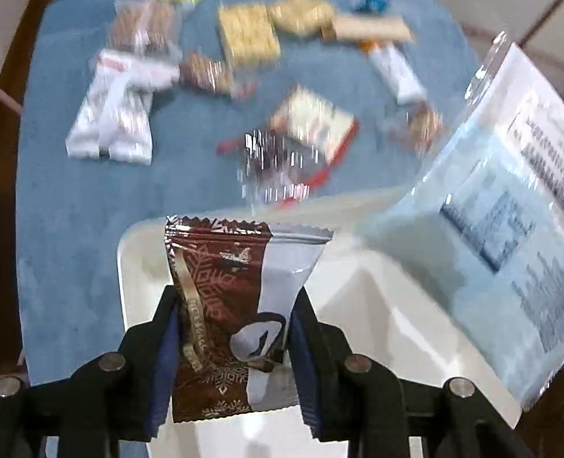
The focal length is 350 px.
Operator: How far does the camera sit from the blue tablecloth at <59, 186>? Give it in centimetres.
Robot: The depth is 29.9 cm.
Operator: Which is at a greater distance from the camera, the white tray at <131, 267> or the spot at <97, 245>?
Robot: The spot at <97, 245> is further.
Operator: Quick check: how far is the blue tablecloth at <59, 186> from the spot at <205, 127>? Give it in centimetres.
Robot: About 16.3 cm.
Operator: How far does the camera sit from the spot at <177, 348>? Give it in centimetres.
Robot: Around 10.2 cm.
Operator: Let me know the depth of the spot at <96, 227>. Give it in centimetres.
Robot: Estimated at 29.8 cm.
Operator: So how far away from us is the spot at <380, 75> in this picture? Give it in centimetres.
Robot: Approximately 41.8 cm.
